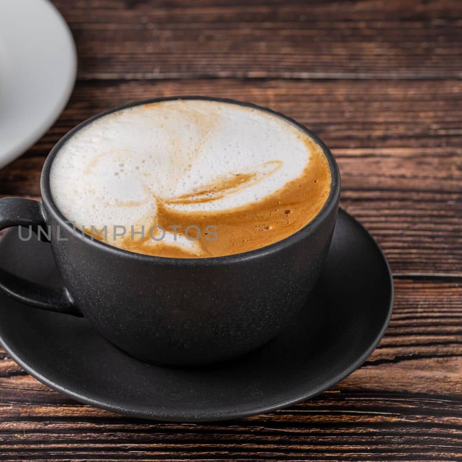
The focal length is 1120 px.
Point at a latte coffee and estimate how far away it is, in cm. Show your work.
Pixel: (191, 178)
Opposite edges: (49, 178), (330, 178)
Apparent size = 330 - 49 = 281 px
Real size ~ 10.0 cm
Depth = focal length * real size / apparent size = 1120 * 10.0 / 281 = 39.9 cm
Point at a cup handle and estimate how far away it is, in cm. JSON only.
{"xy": [4, 278], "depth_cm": 40.8}
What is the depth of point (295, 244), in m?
0.37
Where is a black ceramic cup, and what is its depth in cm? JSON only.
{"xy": [163, 285], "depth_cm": 36.9}
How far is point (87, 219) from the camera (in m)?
0.39
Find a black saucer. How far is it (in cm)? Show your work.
Pixel: (207, 388)
Opposite edges: (8, 352), (385, 330)
Apparent size = sqrt((385 - 8)**2 + (352 - 330)**2) = 378 px
Real size ~ 13.5 cm
Depth = focal length * real size / apparent size = 1120 * 13.5 / 378 = 40.0 cm
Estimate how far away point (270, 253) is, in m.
0.37
